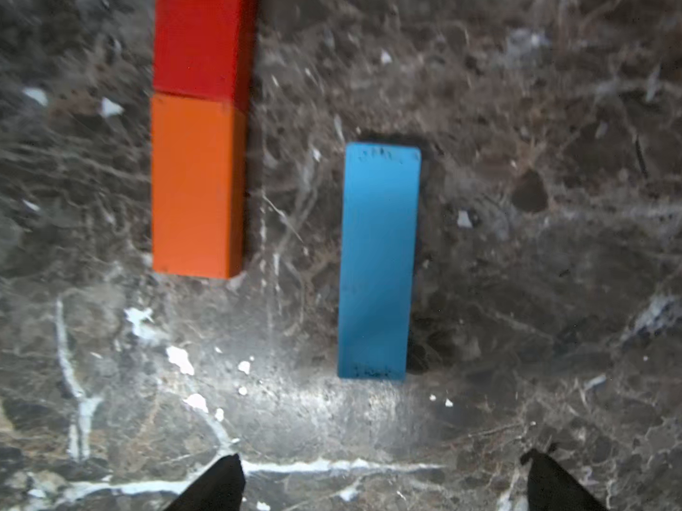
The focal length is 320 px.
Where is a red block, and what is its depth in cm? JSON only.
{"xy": [204, 25], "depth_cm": 11.3}
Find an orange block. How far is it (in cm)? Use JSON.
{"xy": [198, 129], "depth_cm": 11.7}
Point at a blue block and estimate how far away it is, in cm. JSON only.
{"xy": [382, 168], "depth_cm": 12.1}
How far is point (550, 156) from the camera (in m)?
0.136
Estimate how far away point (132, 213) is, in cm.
13.4
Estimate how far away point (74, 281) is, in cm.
13.7
